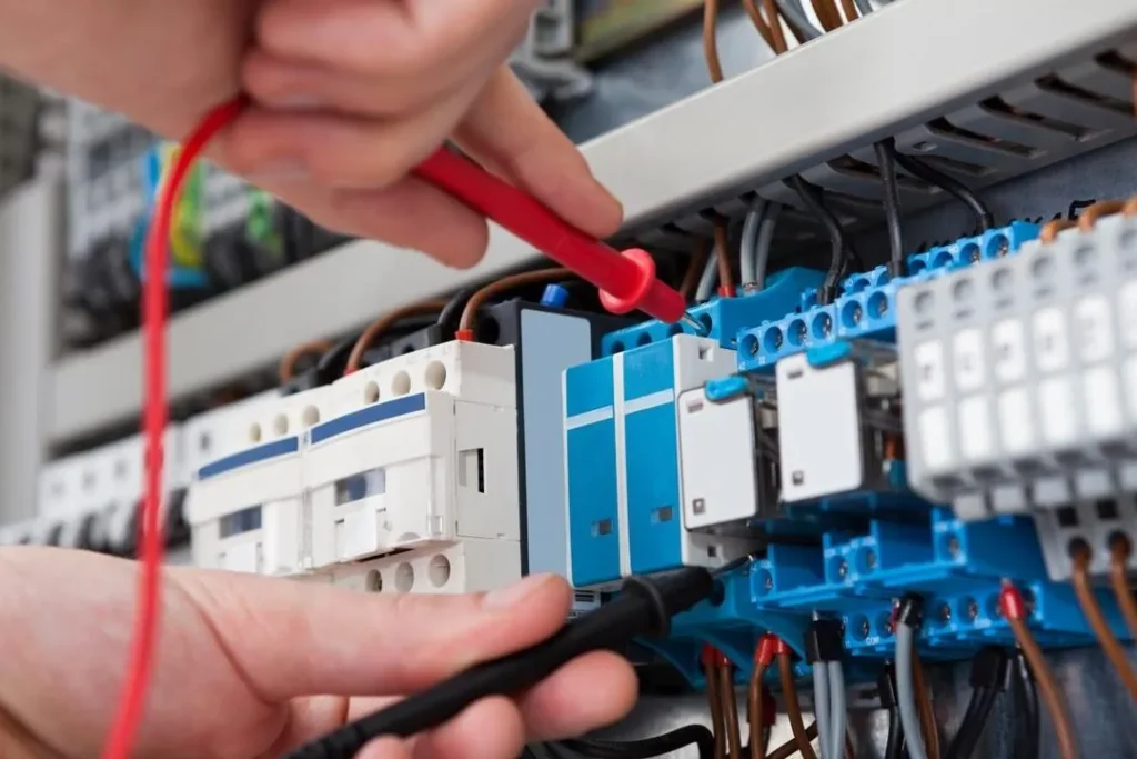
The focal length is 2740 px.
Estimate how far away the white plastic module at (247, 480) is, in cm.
76.2
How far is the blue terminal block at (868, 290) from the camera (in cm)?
64.9
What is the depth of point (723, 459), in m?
0.66
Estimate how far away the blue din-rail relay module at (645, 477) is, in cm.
68.6
